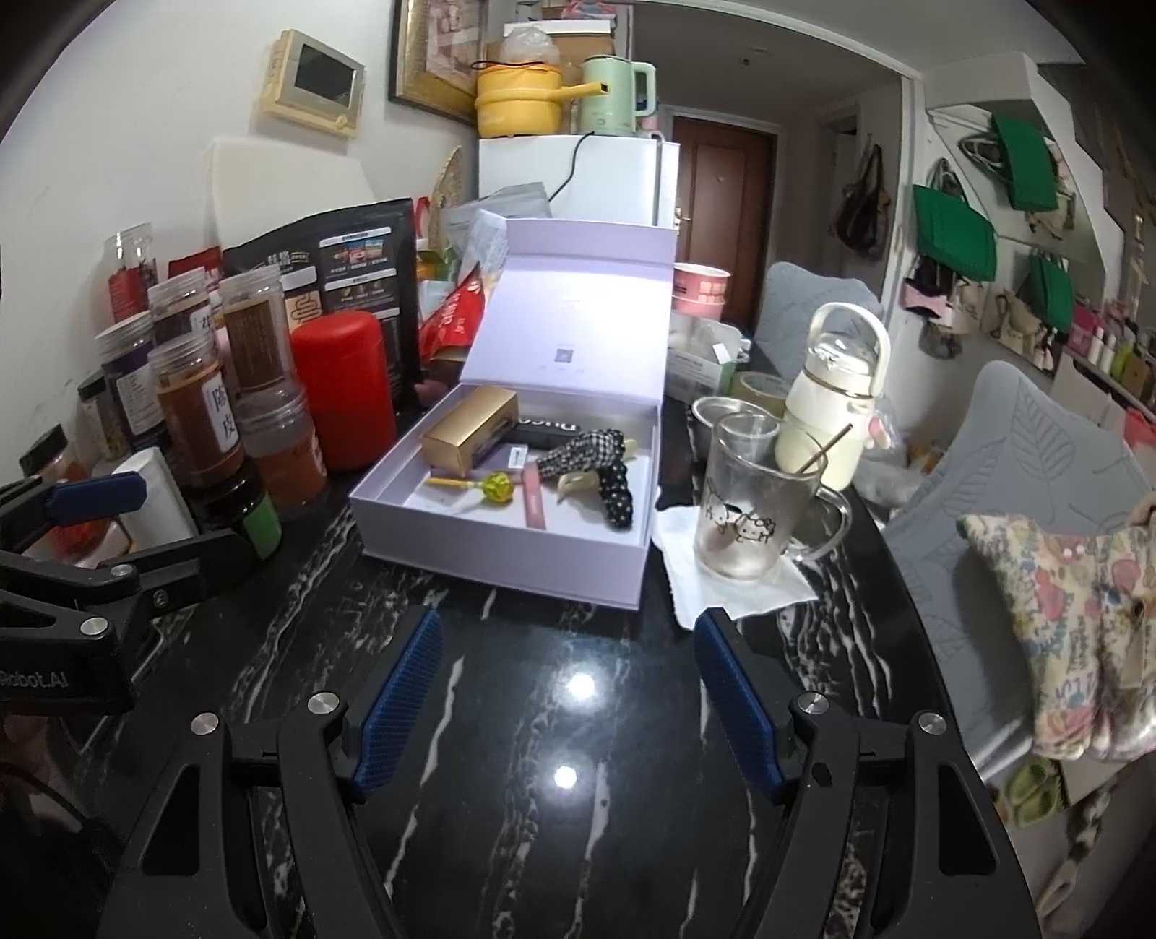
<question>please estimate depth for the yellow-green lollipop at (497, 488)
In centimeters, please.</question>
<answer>Around 38.3 centimeters.</answer>
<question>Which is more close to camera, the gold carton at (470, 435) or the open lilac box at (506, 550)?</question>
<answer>The open lilac box.</answer>
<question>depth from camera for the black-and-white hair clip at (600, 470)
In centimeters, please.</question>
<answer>Around 39.0 centimeters.</answer>
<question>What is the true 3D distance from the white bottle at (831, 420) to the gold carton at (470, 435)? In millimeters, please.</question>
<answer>Around 340 millimeters.</answer>
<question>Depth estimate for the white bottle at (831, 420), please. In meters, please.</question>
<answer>Around 0.368 meters.</answer>
